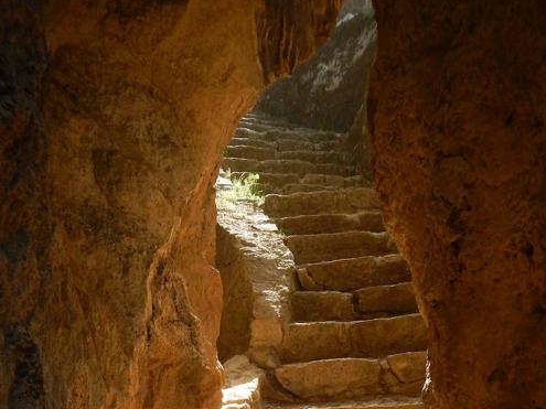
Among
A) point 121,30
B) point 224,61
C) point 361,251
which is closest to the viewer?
point 121,30

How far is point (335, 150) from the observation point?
8377mm

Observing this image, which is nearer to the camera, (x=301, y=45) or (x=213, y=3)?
(x=213, y=3)

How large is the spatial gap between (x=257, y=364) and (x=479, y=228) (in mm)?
2941

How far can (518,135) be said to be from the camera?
1.56 m

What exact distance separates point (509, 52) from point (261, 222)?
4.31 meters

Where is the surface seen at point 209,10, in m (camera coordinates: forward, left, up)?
(2.52, 0.27, 0.82)

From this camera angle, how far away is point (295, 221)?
5.88 meters

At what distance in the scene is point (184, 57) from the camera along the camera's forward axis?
2.50 m

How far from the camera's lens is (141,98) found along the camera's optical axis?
92.6 inches

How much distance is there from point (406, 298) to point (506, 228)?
333 centimetres

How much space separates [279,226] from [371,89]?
3.69 meters

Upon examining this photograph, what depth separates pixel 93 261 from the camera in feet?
6.54

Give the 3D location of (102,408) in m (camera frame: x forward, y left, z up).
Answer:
(1.83, 0.52, -0.62)

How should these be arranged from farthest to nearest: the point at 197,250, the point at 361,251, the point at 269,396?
the point at 361,251 → the point at 269,396 → the point at 197,250

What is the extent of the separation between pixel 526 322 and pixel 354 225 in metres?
4.34

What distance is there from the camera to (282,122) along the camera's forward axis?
10.5 meters

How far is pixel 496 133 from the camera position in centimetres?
164

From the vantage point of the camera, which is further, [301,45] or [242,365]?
[242,365]

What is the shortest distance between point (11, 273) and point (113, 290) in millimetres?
602

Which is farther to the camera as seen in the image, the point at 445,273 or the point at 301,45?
the point at 301,45

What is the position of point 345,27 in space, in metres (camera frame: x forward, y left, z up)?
(10.40, -1.28, 3.12)

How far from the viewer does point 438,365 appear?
6.24 ft
